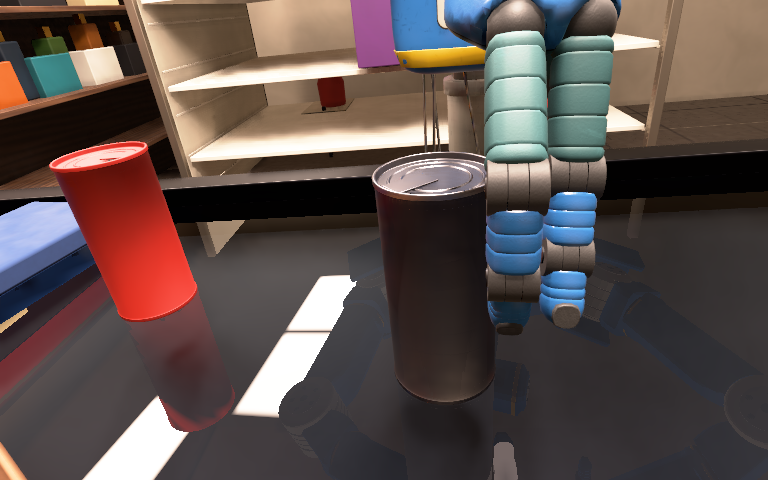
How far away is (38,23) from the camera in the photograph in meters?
2.866

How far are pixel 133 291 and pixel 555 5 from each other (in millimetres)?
342

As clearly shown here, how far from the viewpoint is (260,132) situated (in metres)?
3.078

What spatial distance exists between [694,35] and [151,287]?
17.676ft

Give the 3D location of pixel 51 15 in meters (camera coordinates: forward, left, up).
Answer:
(2.731, 2.056, 1.388)

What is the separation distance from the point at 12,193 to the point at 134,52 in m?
3.234

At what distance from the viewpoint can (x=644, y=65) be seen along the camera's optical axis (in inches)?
172.75

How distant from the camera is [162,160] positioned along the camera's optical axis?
4.109 metres

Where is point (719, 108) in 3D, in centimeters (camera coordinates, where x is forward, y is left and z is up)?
(414.2, -314.7, 123.3)

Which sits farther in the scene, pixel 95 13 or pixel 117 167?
pixel 95 13

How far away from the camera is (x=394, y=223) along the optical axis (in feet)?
0.688

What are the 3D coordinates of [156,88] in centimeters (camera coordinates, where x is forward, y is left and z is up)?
(243.9, 125.7, 83.7)

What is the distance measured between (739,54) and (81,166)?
18.599 ft

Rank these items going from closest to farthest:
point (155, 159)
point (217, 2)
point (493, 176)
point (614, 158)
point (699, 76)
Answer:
point (493, 176) → point (614, 158) → point (217, 2) → point (155, 159) → point (699, 76)

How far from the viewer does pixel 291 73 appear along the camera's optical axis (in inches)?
97.07

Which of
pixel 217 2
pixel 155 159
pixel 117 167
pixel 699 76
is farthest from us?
pixel 699 76

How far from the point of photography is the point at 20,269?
16.88 inches

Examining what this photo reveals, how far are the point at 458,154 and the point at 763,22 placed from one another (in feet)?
18.388

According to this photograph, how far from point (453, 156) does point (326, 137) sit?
2.630 meters

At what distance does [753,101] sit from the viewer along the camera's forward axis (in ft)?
13.914

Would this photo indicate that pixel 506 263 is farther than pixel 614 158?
No

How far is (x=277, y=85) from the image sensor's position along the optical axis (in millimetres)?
4778

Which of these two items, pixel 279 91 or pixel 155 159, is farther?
pixel 279 91
